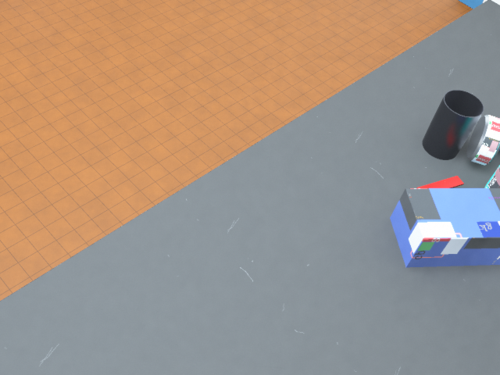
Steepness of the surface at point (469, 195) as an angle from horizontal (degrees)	0°
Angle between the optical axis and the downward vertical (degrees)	40°
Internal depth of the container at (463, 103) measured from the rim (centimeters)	10.1 centimetres
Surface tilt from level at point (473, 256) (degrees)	90°
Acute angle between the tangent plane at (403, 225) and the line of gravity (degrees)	0°
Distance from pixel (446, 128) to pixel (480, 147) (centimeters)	6.6 centimetres
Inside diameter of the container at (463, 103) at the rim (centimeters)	6.6 centimetres
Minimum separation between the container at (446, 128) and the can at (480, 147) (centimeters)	1.4 centimetres
